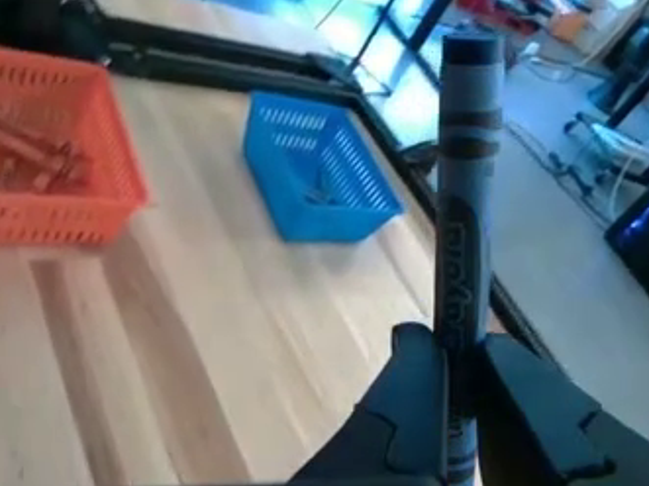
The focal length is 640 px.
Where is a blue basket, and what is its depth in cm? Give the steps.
Location: (318, 169)
Edge pixels: (266, 92), (353, 241)
Size in the image = sqrt((353 - 266)^2 + (241 - 92)^2) = 173 px
Real size ≈ 16.4 cm
Depth = focal length * real size / size in the image = 640 * 16.4 / 173 = 60.7 cm
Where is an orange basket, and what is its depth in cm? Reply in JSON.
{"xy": [38, 142], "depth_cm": 46.7}
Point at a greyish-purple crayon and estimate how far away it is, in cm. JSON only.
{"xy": [463, 189], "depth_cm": 9.0}
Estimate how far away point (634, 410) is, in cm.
228.3
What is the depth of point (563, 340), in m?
2.356
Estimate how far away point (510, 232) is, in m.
2.719
